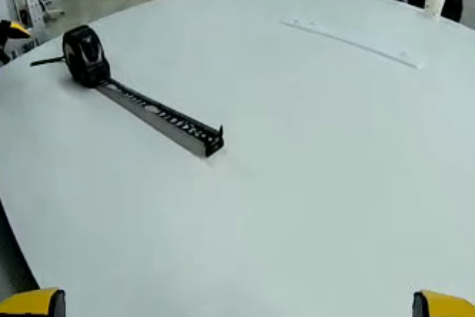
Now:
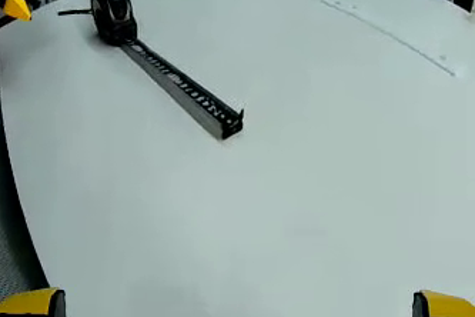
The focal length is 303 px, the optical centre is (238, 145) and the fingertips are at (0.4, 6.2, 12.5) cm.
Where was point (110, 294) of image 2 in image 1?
[114, 311]
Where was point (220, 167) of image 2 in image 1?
[205, 184]
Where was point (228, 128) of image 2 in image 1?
[210, 146]
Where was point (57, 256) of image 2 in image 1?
[58, 282]
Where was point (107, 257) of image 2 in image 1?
[108, 276]
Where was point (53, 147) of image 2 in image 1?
[43, 184]
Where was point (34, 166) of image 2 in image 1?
[25, 202]
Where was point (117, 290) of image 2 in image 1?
[121, 306]
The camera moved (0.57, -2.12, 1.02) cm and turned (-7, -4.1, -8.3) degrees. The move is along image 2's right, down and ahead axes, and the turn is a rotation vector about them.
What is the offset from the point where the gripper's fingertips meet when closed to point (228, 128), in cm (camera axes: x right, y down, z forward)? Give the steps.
Same point in image 1: (210, 146)
Lens distortion: small
With the camera's turn undone = (210, 146) rotated by (7, 4.1, 8.3) degrees = (234, 106)
Parallax in y = 106 - 128 = -22 px
Pixels from centre = 106 - 145 = -39 px
Depth = (focal length * move down - pixels from centre * move ahead) / parallax = (303 * (-2.12) - (-39) * 1.02) / (-22) = (-642.36 - (-39.78)) / (-22) = -602.58 / (-22) = 27.4 cm
Right of the camera = (x - centre x) * depth / focal length = (228 - 238) * 27.4 / 303 = -0.9 cm
Down from the camera = (y - centre y) * depth / focal length = (128 - 145) * 27.4 / 303 = -1.5 cm
From the fingertips = (right, down, depth) - fingertips = (-0.9, -1.5, 27.4) - (0.4, 6.2, 12.5) = (-1.3, -7.7, 14.9) cm
If I closed now, would that point be between the fingertips? no
